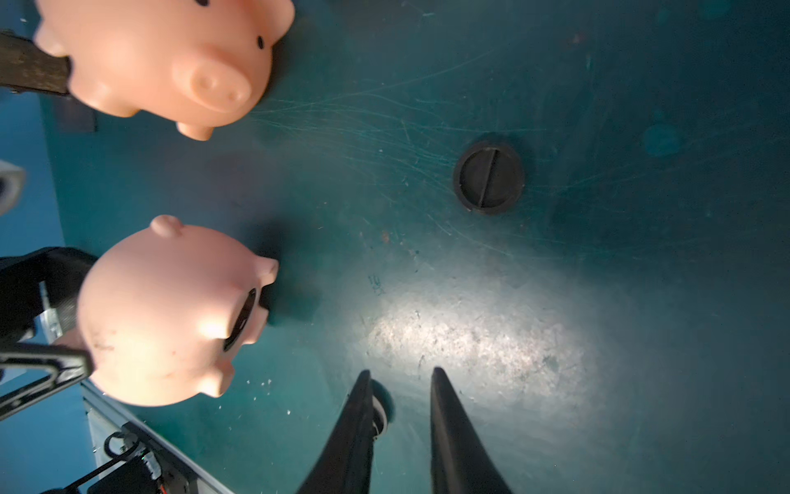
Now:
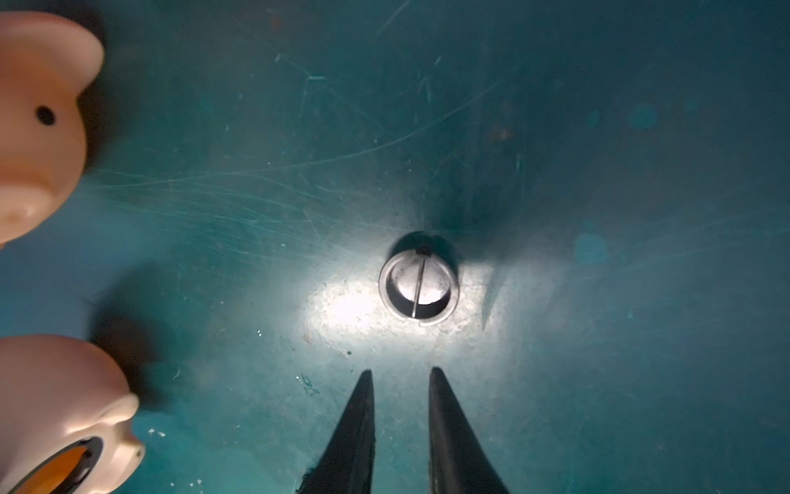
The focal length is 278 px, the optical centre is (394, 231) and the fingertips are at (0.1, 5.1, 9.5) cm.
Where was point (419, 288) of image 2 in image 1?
[488, 182]
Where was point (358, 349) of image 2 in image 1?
[425, 248]
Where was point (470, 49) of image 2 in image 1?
out of view
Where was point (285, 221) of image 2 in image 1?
[386, 130]
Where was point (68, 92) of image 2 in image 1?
[271, 38]
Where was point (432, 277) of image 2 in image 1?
[500, 171]
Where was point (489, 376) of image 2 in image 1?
[549, 280]
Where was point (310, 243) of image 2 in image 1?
[402, 148]
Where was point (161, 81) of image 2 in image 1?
[323, 31]
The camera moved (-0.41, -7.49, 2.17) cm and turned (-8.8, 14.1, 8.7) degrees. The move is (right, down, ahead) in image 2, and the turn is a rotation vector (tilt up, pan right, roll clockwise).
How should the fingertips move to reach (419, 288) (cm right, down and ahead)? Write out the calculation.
Same point in image 1: (488, 182)
Lens distortion: small
Corrected for the turn = (488, 182) rotated by (8.8, -14.1, -8.7) degrees = (407, 131)
Shift in y = 131 - 288 = -157 px
Pixels from centre = 131 - 231 = -100 px
Depth = (focal length * move down - pixels from centre * move ahead) / shift = (278 * (-7.49) - (-100) * 2.17) / (-157) = (-2082.22 - (-217)) / (-157) = -1865.22 / (-157) = 11.9 cm
Right of the camera = (x - centre x) * depth / focal length = (419 - 394) * 11.9 / 278 = 1.1 cm
Down from the camera = (y - centre y) * depth / focal length = (288 - 231) * 11.9 / 278 = 2.4 cm
Offset = (right, down, depth) - fingertips = (1.1, 2.4, 11.9) - (0.1, 5.1, 9.5) = (1.0, -2.7, 2.4) cm
Is that point where the fingertips would close? no
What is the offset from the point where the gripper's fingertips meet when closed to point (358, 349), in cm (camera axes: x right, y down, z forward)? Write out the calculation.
Same point in image 1: (425, 248)
Lens distortion: small
Corrected for the turn = (425, 248) rotated by (8.8, -14.1, -8.7) degrees = (355, 205)
Shift in y = 205 - 349 = -144 px
Pixels from centre = 205 - 231 = -26 px
Depth = (focal length * move down - pixels from centre * move ahead) / shift = (278 * (-7.49) - (-26) * 2.17) / (-144) = (-2082.22 - (-56.42)) / (-144) = -2025.8 / (-144) = 14.1 cm
Right of the camera ≈ -1.9 cm
Down from the camera ≈ 5.5 cm
Offset = (right, down, depth) - fingertips = (-1.9, 5.5, 14.1) - (0.1, 5.1, 9.5) = (-2.0, 0.4, 4.6) cm
Is that point where the fingertips would close? no
